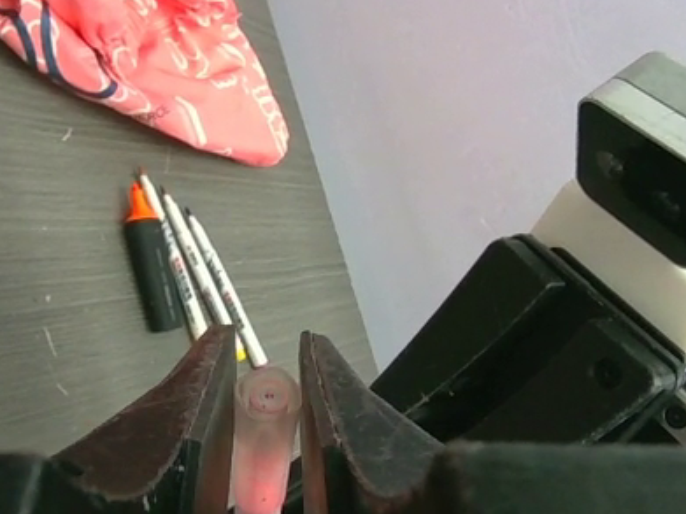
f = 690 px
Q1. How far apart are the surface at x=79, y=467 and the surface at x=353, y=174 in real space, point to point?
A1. About 685 mm, straight-line.

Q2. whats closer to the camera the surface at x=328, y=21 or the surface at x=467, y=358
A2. Should be the surface at x=467, y=358.

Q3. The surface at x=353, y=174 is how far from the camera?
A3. Close to 747 mm.

